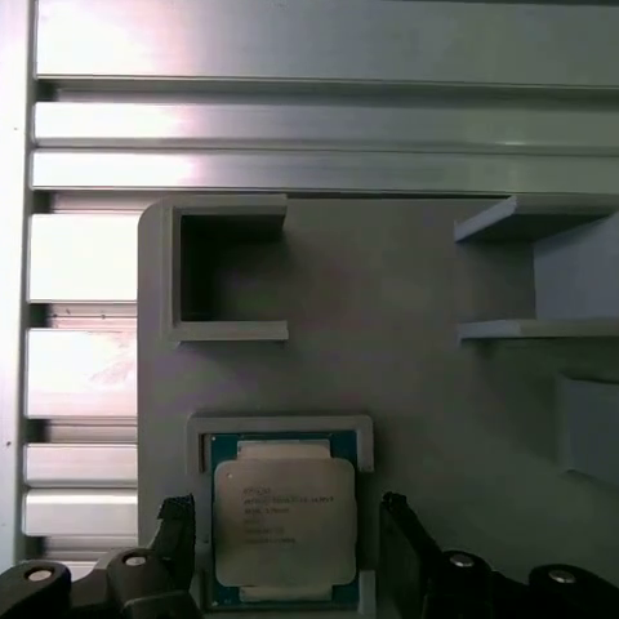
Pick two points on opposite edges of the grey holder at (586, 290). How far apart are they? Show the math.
Physical size: about 3.8 cm
Edges: (545, 197), (548, 337)
Size in the image = sqrt((548 - 545)^2 + (337 - 197)^2) = 140 px
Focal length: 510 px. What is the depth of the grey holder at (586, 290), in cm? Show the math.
Depth = focal length * physical size / size in the image = 510 * 3.8 / 140 = 13.8 cm
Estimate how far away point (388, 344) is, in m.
0.172
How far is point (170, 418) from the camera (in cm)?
16.9
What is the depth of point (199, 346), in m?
0.171
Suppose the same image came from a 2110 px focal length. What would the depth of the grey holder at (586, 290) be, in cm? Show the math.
Depth = focal length * physical size / size in the image = 2110 * 3.8 / 140 = 57.3 cm
